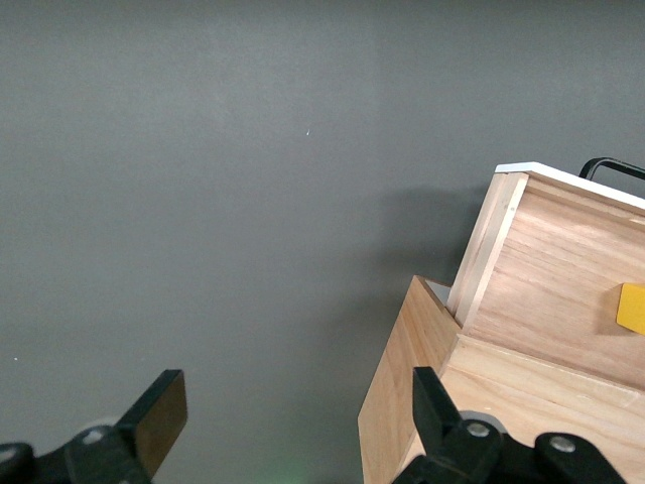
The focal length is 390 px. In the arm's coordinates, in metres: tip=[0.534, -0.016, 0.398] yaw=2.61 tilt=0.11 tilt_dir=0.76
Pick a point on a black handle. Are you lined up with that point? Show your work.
Black handle: at (612, 163)
Going straight down, the gripper lands at: (326, 234)
Offset right in the image ≈ 0.299 m
Offset up in the image ≈ 0.091 m
Image right, in the arm's axes = (cos(yaw), sin(yaw)) = (cos(2.61), sin(2.61)) = (-0.862, 0.507)
Image up, in the arm's axes = (-sin(yaw), cos(yaw)) = (-0.507, -0.862)
Move = offset right × image right + offset up × image up = 0.299 × (-0.862, 0.507) + 0.091 × (-0.507, -0.862) = (-0.304, 0.073) m
New position = tip + move = (0.534, -0.016) + (-0.304, 0.073) = (0.230, 0.057) m
Distance to move = √((-0.304)² + 0.073²) = 0.313 m
Lined up (within 0.02 m)? 0.313 ≥ 0.02, so no
